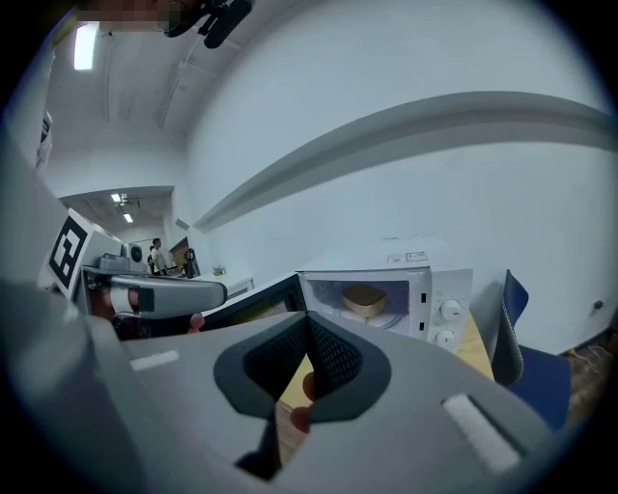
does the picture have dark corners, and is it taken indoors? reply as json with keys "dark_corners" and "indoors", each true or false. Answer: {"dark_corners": true, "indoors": true}
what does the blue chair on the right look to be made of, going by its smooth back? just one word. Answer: plastic
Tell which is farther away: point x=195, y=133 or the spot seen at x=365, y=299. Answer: Point x=195, y=133.
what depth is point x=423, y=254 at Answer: Roughly 30.1 cm.
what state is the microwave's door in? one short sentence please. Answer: the microwave's door is open.
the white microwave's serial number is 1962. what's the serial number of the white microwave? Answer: it's 1962
